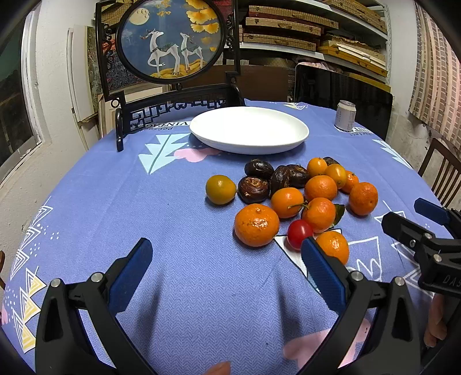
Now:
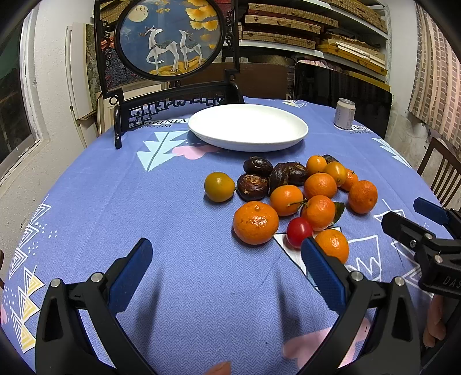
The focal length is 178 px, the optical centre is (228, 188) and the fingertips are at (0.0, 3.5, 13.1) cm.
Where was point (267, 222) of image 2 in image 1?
[268, 224]
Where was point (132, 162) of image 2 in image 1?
[133, 165]
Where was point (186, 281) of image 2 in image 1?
[188, 283]
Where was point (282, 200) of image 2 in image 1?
[282, 202]
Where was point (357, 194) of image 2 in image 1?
[358, 196]
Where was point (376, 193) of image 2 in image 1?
[376, 195]
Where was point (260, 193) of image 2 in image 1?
[261, 195]
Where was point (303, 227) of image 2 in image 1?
[304, 229]
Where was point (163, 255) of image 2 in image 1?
[165, 257]
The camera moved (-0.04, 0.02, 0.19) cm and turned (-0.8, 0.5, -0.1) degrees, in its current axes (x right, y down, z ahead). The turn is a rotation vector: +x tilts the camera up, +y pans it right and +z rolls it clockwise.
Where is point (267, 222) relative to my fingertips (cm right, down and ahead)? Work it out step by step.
Same point in image 1: (268, 224)
Lens distortion: small
Corrected for the turn = (268, 224) rotated by (0.8, -0.5, 0.1) degrees = (266, 221)
Shift in x = 266 - 267 = -1 px, too small to triangulate
Depth by eye ≈ 15.8 cm
Right of the camera ≈ 3.6 cm
Down from the camera ≈ 3.1 cm
From the fingertips = (right, down, depth) - fingertips = (3.6, 3.1, 15.8) - (0.0, 3.5, 13.1) = (3.6, -0.4, 2.7) cm
Would closing now pinch that exact spot? no
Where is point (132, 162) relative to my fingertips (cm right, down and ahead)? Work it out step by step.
Same point in image 1: (133, 165)
Lens distortion: too large to triangulate
Depth by eye ≈ 29.5 cm
Right of the camera ≈ -18.1 cm
Down from the camera ≈ -4.8 cm
From the fingertips = (right, down, depth) - fingertips = (-18.1, -4.8, 29.5) - (0.0, 3.5, 13.1) = (-18.1, -8.3, 16.4) cm
Would closing now pinch that exact spot? no
